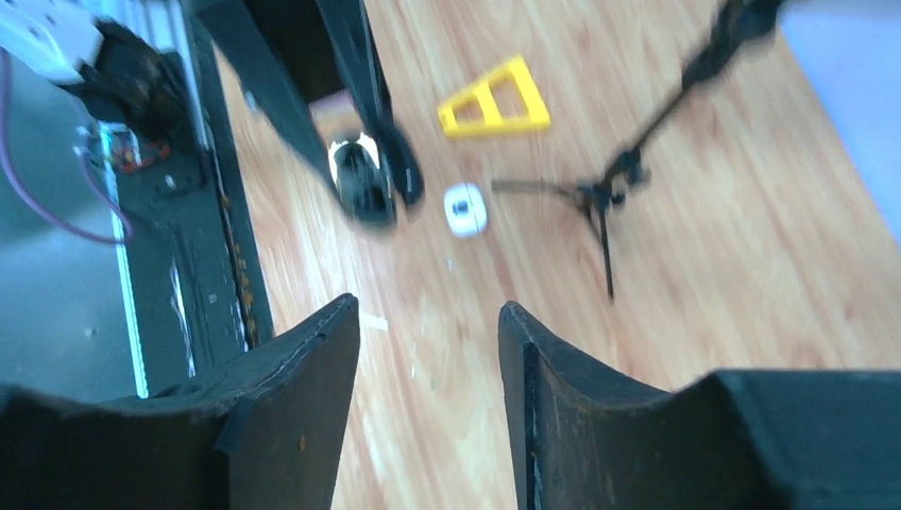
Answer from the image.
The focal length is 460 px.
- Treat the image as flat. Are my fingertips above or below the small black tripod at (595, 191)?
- below
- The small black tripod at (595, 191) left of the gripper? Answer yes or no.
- no
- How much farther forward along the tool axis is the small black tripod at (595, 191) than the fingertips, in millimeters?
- approximately 260 millimeters
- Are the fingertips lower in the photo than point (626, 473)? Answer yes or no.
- no
